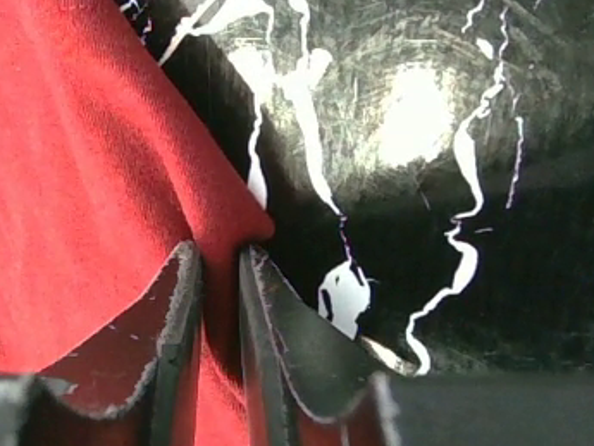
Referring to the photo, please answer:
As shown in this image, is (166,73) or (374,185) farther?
(166,73)

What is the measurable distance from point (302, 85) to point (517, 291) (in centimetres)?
5.4

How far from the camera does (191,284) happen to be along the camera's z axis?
0.392ft

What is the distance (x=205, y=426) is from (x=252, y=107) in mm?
80

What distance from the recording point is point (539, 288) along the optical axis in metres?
0.12

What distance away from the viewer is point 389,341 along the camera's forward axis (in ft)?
0.45

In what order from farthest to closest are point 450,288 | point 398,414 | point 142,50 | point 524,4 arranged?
point 142,50 → point 450,288 → point 524,4 → point 398,414

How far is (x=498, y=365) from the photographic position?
12.6cm

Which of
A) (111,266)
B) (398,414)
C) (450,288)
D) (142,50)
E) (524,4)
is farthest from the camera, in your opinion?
(111,266)

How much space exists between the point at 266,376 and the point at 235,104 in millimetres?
75

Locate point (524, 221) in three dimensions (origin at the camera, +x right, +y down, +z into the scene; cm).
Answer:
(3.7, 0.0, 11.5)

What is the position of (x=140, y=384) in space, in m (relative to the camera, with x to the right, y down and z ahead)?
(-0.017, 0.018, 0.074)

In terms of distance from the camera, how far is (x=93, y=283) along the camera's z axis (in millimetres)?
188

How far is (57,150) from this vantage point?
0.18 m

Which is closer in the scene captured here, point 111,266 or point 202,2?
point 202,2

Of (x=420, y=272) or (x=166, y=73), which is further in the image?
(x=166, y=73)

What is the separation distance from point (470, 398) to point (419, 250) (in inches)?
3.69

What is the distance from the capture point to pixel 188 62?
14.7cm

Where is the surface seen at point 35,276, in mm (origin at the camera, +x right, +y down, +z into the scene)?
(-81, 17, 204)

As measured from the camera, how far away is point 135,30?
6.03 inches

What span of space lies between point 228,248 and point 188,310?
3.7 centimetres

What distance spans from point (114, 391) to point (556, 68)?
0.259ft

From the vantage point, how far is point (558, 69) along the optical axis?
10.4cm
